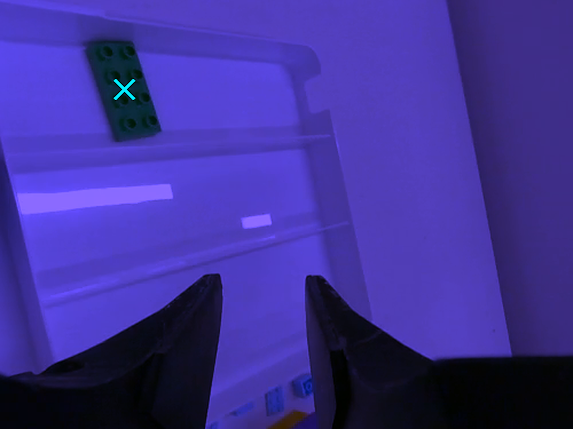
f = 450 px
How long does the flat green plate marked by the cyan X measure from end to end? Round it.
7cm
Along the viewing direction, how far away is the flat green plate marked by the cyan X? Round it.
30cm
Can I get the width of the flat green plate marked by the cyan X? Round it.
3cm
